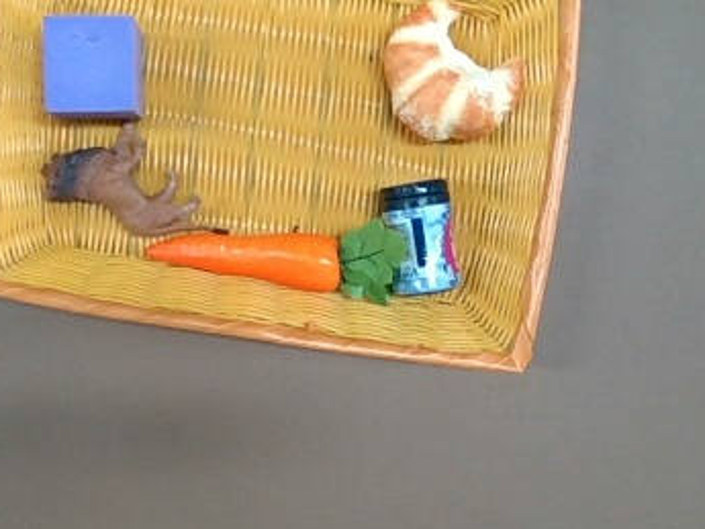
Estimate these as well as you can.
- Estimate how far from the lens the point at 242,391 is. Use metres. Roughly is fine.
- approximately 0.60 metres
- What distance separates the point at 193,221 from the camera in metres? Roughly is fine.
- approximately 0.58 metres
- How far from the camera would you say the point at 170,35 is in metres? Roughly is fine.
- approximately 0.58 metres
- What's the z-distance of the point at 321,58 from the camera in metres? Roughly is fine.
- approximately 0.59 metres
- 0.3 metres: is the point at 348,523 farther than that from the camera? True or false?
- true
